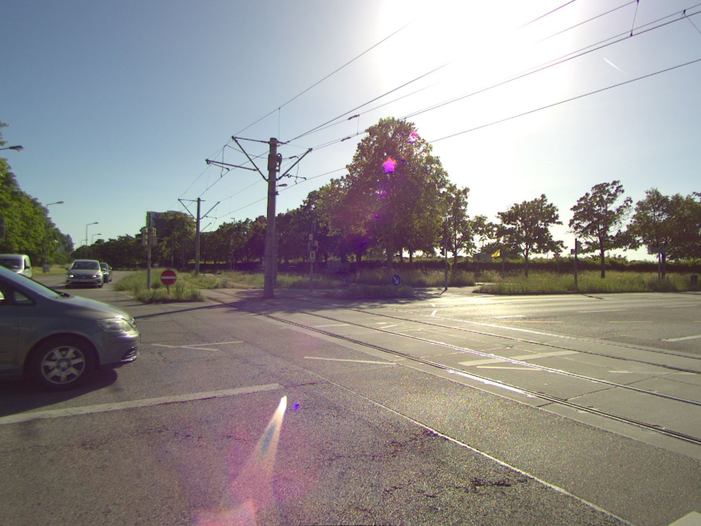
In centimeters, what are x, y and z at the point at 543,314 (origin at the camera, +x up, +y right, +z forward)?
(-160, 625, 1393)

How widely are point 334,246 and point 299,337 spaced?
50.5 metres

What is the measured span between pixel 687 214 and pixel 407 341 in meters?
54.4

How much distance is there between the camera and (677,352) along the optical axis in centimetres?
825

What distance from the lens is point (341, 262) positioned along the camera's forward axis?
222 ft

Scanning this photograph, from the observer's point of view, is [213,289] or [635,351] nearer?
[635,351]

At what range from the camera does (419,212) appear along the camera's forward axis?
3458cm

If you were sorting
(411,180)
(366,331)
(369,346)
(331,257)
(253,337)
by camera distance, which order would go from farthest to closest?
(331,257) → (411,180) → (366,331) → (253,337) → (369,346)

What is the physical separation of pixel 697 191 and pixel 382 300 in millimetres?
58114

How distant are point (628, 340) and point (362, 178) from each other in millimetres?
25331

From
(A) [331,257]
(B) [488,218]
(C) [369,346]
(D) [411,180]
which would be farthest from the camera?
(A) [331,257]

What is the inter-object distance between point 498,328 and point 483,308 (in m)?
5.33

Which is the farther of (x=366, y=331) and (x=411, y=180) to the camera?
(x=411, y=180)

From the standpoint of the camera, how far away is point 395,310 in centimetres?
1394

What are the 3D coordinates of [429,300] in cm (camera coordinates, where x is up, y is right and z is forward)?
(-153, 341, 1859)

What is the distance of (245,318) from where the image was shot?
11.4 meters

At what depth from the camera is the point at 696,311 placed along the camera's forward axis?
51.1ft

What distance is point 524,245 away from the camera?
1915 inches

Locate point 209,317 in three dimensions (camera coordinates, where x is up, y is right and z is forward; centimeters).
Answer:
(-135, -364, 1109)

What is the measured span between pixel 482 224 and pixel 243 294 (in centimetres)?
4043

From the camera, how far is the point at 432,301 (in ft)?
58.7

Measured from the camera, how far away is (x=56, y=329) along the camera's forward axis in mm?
4975

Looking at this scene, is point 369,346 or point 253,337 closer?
point 369,346
